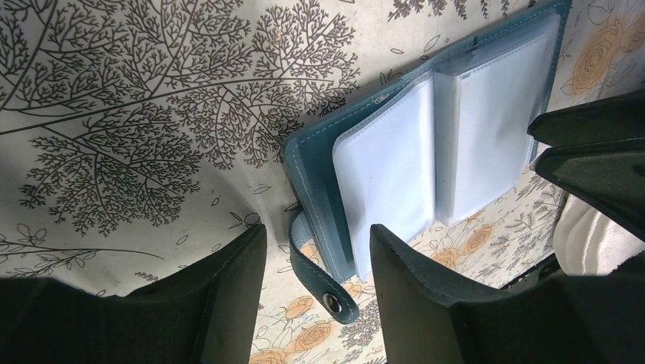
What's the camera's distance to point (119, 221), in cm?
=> around 11.8 centimetres
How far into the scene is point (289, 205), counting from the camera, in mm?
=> around 152 millimetres
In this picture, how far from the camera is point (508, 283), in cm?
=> around 34.9 centimetres
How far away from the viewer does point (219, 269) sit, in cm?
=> around 9.0 centimetres
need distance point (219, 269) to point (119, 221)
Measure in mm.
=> around 54 millimetres
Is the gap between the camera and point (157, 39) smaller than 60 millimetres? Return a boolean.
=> false
